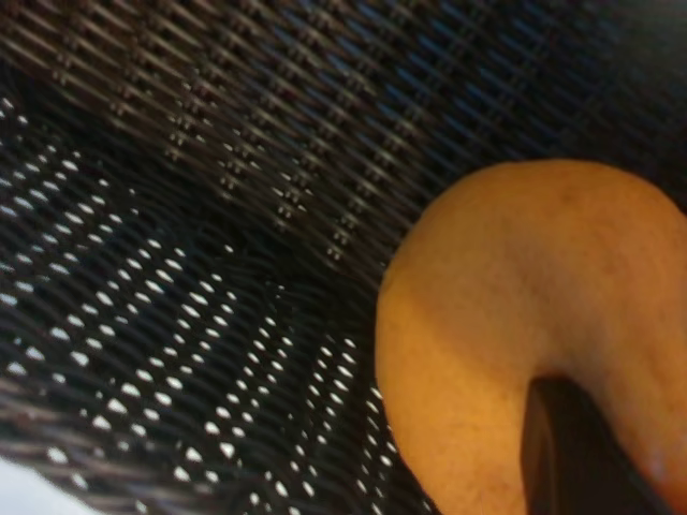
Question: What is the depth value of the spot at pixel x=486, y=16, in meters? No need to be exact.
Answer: Somewhere near 0.19 meters.

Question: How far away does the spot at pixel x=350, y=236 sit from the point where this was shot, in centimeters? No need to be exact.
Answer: 20 centimeters, roughly.

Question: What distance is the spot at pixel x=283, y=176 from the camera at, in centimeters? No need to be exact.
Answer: I'd estimate 20 centimeters.

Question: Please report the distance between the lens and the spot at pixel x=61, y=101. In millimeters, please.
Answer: It's about 199 millimeters away.

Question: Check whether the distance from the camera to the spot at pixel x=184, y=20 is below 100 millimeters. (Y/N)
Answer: N

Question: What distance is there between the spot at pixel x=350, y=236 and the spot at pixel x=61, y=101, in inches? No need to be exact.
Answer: Roughly 4 inches in a straight line.

